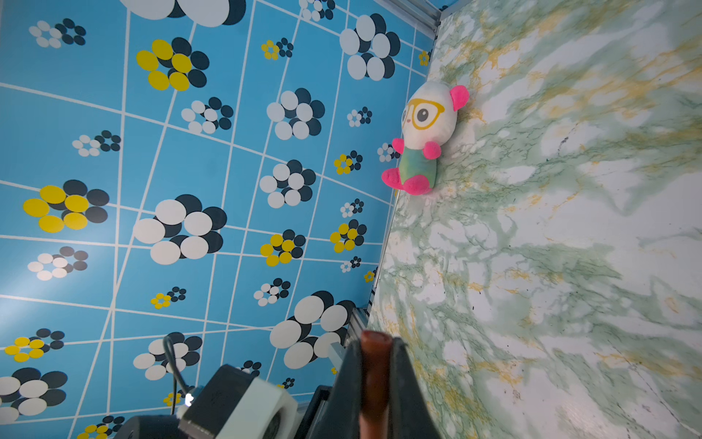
What distance is the spot at (172, 39) from the camera at? I need it in inches. No need to be exact.
=> 16 in
From where this photo was taken, how far away is the spot at (303, 321)? I need it in inches. No need to be exact.
=> 25 in
Relative to the camera, is the spot at (377, 251) farther off than the spot at (87, 163)? Yes or no?
=> yes
Work out how far the spot at (208, 320) is from the camera's viewpoint. I need it in inches. No need to be exact.
=> 21 in
